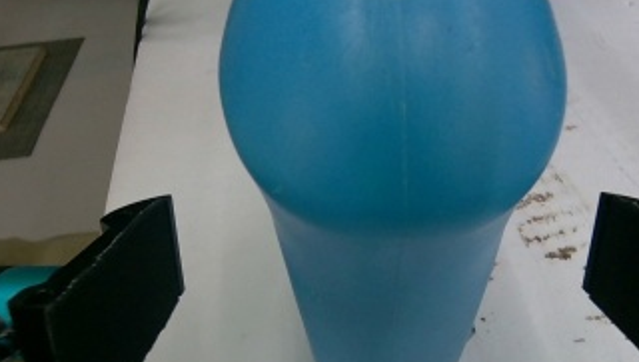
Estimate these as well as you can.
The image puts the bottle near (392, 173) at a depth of five centimetres.
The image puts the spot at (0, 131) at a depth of one hundred thirty-four centimetres.
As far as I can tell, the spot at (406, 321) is seven centimetres from the camera.
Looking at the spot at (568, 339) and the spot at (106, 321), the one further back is the spot at (568, 339).
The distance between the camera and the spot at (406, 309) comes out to seven centimetres.
